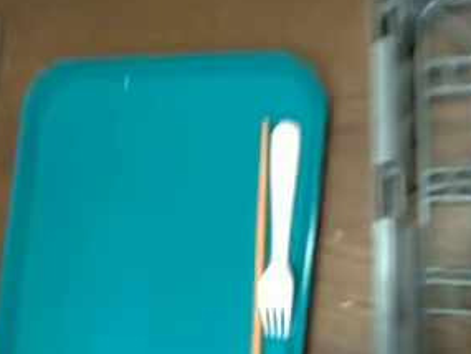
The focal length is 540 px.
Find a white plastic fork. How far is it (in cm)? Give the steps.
Position in the image: (285, 141)
Edge pixels: (274, 336), (283, 121)
Span in pixels = √((283 − 274)² + (336 − 121)²) = 215 px
Physical span ≈ 15.9 cm
Distance = focal length × physical span ÷ span in pixels = 540 × 15.9 ÷ 215 = 39.9 cm
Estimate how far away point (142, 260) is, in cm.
45.3
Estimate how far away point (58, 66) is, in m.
0.498
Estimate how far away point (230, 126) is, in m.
0.429
